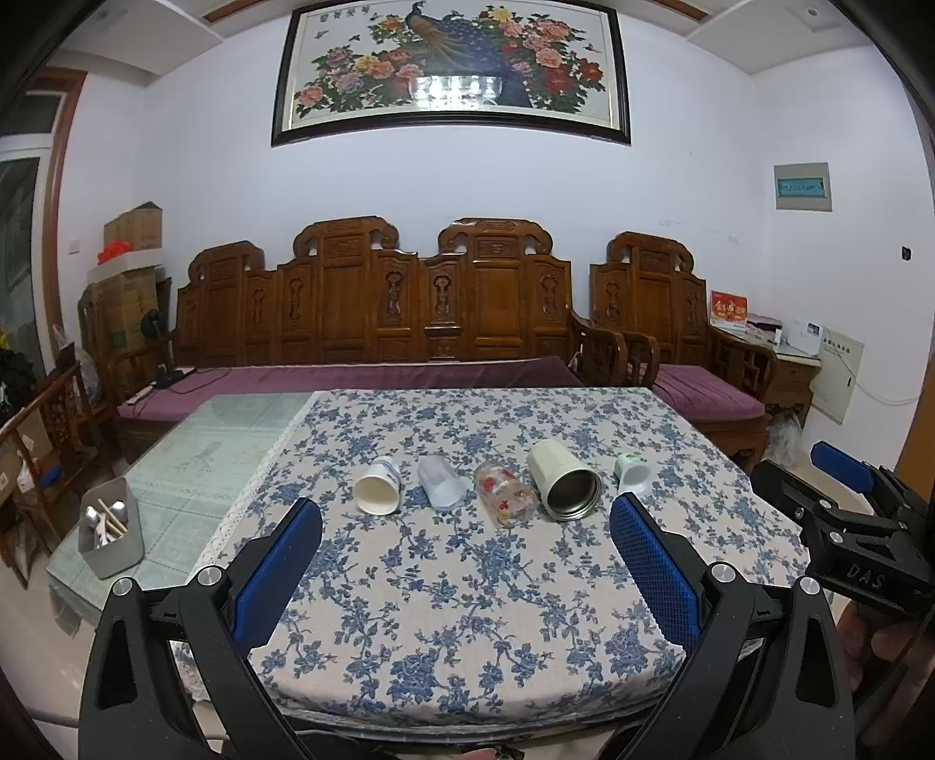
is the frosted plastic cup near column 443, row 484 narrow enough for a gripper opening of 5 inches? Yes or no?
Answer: Yes
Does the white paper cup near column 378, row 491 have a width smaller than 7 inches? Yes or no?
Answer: Yes
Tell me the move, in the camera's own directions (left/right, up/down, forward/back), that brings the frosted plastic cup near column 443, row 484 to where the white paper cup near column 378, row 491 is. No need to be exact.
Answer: Left by 4 inches, down by 0 inches and back by 1 inch
